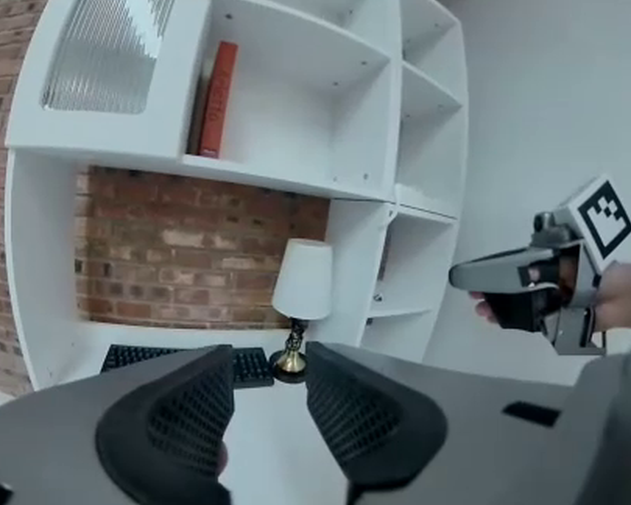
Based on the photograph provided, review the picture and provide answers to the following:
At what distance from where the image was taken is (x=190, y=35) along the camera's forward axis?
23.7 cm

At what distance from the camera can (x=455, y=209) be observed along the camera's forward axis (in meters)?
0.616

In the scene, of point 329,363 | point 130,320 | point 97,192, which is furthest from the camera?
point 130,320

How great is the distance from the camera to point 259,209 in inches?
26.17

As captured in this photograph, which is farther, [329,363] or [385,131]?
[385,131]

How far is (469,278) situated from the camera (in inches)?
9.01

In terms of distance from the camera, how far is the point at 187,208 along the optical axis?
57.0 centimetres

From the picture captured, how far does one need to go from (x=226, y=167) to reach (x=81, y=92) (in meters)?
0.258

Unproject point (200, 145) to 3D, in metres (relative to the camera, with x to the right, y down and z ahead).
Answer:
(-0.204, -0.195, 0.366)

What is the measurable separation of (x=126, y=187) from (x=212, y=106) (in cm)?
35.1

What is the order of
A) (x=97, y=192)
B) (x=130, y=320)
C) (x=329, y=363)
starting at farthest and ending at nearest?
(x=130, y=320) > (x=97, y=192) > (x=329, y=363)

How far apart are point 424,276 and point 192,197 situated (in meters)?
0.710

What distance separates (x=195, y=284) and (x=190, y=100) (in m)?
0.501

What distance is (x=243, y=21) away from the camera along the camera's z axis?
1.051 feet

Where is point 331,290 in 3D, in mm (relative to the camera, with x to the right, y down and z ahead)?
(40, 95, 589)

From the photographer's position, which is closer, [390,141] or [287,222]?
[390,141]

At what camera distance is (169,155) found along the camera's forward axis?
0.271 metres

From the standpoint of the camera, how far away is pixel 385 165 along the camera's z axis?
0.473m

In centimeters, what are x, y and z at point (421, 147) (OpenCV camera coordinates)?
(34.8, -32.9, 70.3)

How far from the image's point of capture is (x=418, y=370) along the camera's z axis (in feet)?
0.236

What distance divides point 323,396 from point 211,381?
0.153ft

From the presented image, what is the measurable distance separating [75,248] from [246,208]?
0.514 metres

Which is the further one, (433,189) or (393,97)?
(433,189)
